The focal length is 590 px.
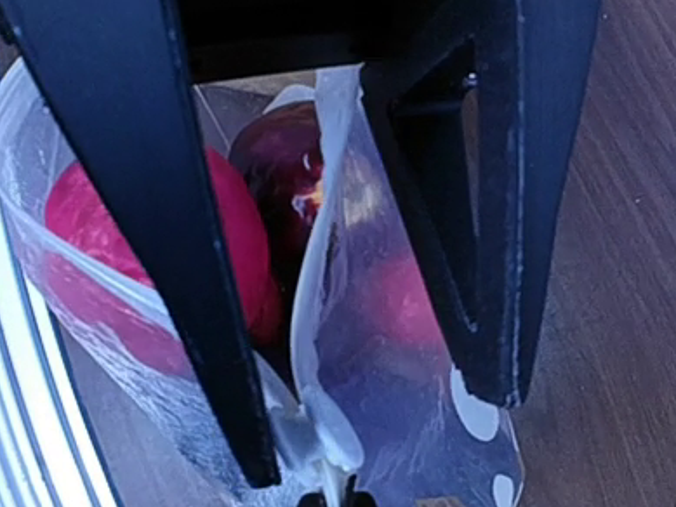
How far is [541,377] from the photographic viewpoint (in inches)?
14.08

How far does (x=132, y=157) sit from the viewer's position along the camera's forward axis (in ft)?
0.20

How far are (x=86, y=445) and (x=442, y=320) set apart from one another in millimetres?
332

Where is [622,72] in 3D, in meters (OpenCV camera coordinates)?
(0.214, -0.132, 0.390)

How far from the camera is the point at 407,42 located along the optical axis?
102mm

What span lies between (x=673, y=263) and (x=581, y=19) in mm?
357

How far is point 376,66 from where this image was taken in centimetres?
11.7

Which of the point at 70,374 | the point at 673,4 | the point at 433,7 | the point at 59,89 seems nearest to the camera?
the point at 59,89

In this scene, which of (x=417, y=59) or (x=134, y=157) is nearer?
(x=134, y=157)

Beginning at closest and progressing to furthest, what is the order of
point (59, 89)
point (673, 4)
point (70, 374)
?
point (59, 89) → point (70, 374) → point (673, 4)

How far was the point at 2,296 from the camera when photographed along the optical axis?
0.37 metres

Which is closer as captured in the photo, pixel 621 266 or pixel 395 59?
pixel 395 59

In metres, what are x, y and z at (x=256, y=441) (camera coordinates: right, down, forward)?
(-0.011, 0.026, 0.077)

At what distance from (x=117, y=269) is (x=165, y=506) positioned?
0.893 ft

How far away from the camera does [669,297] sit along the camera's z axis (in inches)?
14.28

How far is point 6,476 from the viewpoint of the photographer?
35.2cm

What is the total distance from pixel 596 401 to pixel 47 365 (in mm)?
366

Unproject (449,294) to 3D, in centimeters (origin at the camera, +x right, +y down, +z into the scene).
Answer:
(2.0, 0.7, 10.4)

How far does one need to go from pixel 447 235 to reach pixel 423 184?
0.01 meters

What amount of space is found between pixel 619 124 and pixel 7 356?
1.525ft

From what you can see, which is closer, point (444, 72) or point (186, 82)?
point (186, 82)

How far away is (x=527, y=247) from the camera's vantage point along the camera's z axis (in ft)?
0.27

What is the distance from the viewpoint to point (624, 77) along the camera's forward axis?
0.39 meters
